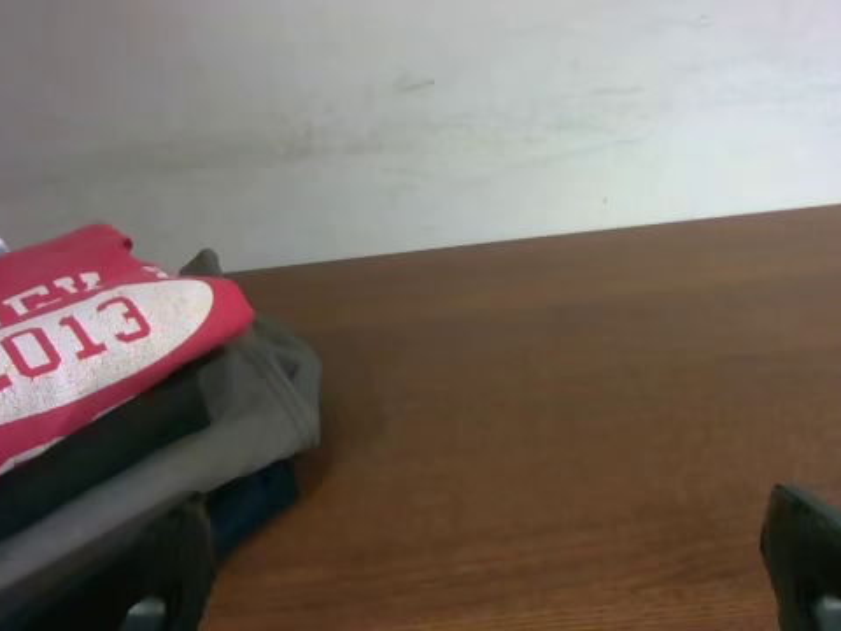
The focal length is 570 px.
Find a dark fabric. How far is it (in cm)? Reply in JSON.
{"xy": [6, 505], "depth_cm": 24.6}
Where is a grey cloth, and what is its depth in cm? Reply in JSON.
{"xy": [258, 384], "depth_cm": 32.6}
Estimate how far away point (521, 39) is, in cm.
52.5
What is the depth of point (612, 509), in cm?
30.2
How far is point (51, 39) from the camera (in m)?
0.513
